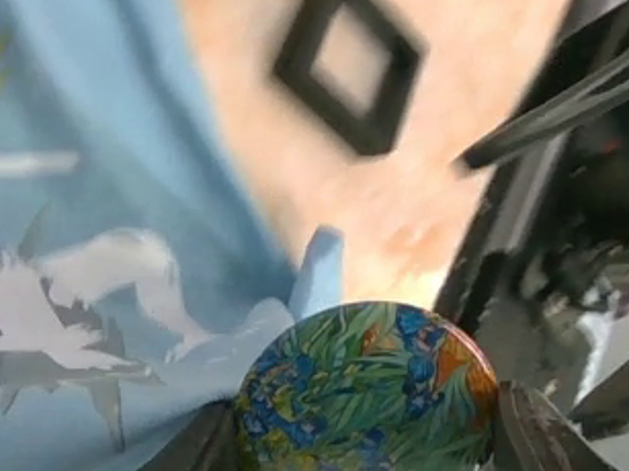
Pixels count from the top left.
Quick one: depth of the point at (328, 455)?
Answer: About 0.134 m
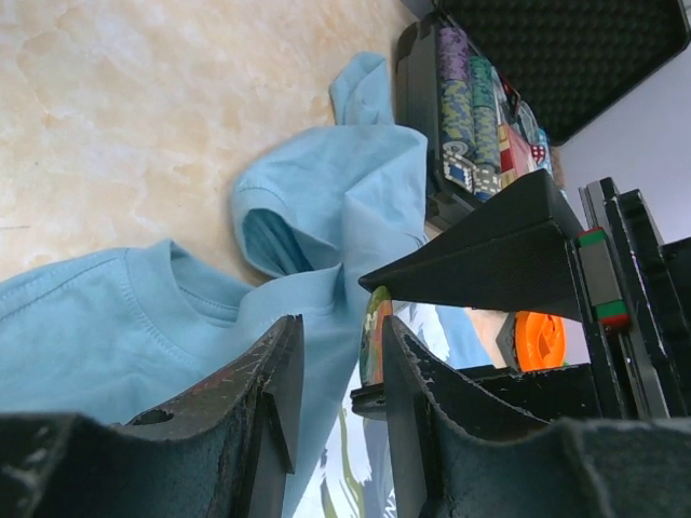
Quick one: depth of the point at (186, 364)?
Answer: About 0.244 m
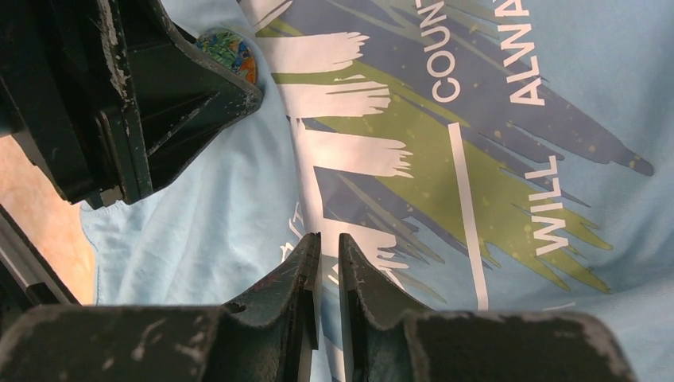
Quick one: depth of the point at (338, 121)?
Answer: About 0.180 m
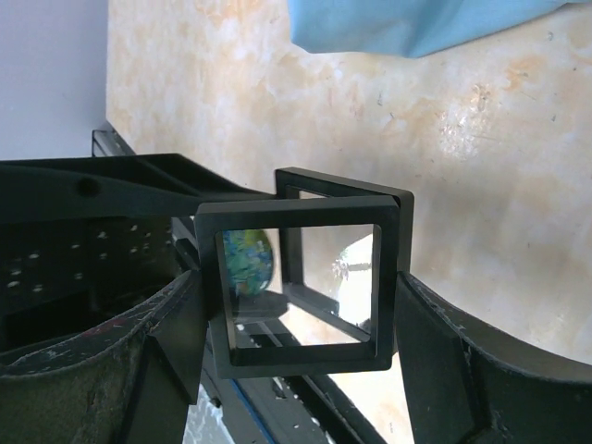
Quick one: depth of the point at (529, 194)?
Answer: About 0.156 m
